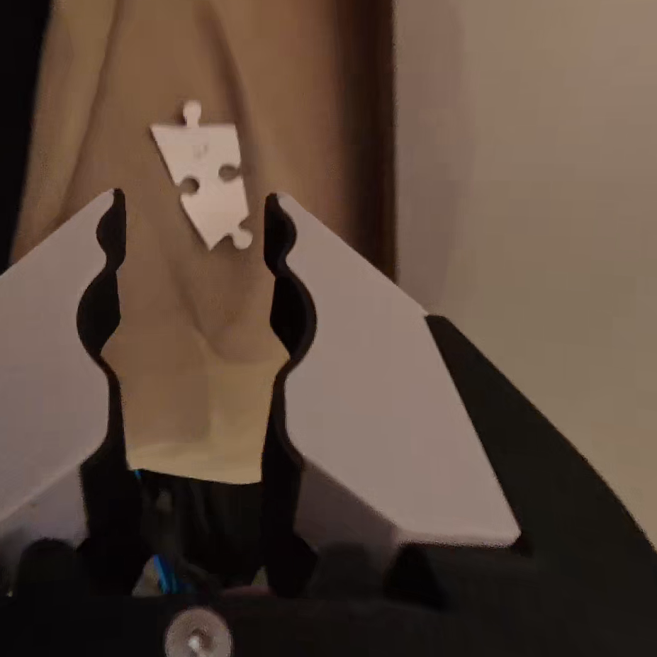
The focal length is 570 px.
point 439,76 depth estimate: 15 cm
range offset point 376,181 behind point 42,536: 11 cm
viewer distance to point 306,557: 17 cm
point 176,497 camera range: 41 cm
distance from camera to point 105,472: 7 cm
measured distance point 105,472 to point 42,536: 1 cm
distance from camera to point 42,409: 7 cm
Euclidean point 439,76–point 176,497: 35 cm
